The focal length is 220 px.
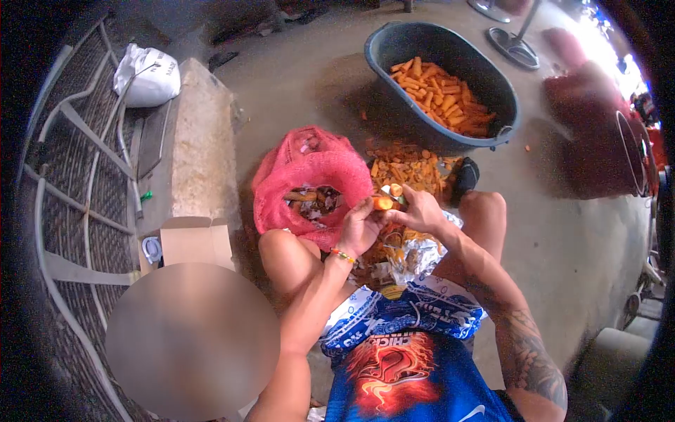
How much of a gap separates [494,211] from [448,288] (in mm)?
208

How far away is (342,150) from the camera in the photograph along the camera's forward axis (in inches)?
28.78

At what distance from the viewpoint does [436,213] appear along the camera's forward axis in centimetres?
43.2

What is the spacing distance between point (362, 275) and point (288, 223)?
0.354 m

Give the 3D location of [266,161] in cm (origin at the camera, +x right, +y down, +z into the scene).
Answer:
(-29.2, -22.2, 74.3)

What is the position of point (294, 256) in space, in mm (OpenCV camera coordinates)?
(-114, 78, 466)

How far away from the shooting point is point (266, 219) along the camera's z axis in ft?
2.451

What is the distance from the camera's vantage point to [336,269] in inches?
17.37

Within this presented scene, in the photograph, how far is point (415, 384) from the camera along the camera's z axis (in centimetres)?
25.7

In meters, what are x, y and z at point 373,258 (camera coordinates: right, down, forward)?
(0.107, 0.143, 0.825)

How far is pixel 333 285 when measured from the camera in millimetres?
434

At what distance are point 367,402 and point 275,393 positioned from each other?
13.9 centimetres

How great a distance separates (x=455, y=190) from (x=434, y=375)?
78.3 centimetres

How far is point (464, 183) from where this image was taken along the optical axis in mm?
854

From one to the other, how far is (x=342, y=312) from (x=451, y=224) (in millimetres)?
313

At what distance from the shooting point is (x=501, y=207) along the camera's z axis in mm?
393

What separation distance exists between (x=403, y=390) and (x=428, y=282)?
0.316 m

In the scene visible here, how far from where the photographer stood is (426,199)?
17.78 inches
